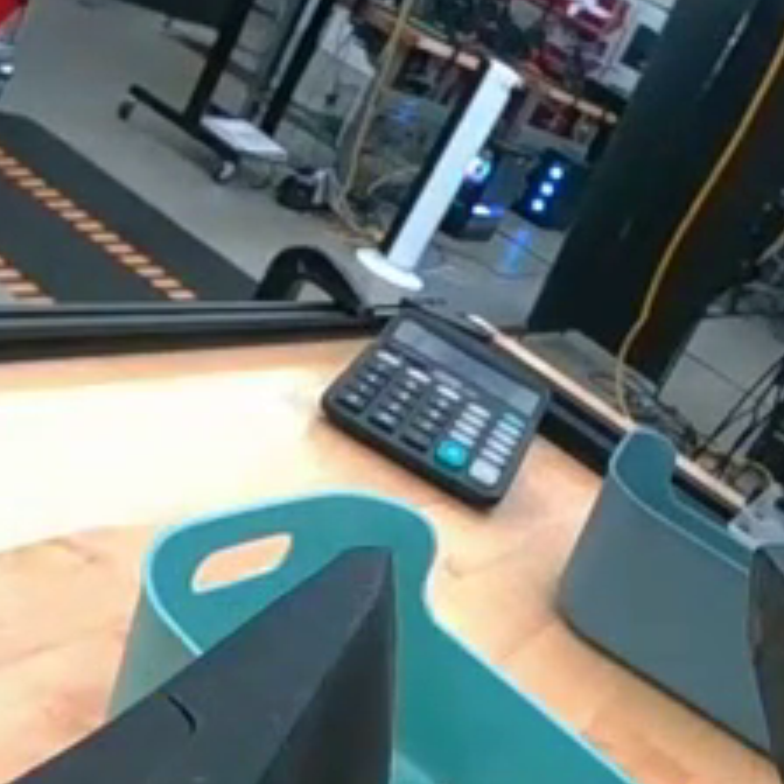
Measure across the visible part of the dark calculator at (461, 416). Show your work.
Actual span ~ 11.3 cm
Edge pixels: (362, 357), (522, 452)
Apparent span = sqrt((522 - 362)**2 + (452 - 357)**2) = 186 px
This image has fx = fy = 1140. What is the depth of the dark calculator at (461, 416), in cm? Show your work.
Depth = focal length * actual span / apparent span = 1140 * 11.3 / 186 = 69.3 cm
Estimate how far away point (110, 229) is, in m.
3.32
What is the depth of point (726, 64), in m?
4.29
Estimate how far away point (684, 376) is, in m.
4.89
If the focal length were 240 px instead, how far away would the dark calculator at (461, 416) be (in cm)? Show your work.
Depth = focal length * actual span / apparent span = 240 * 11.3 / 186 = 14.6 cm
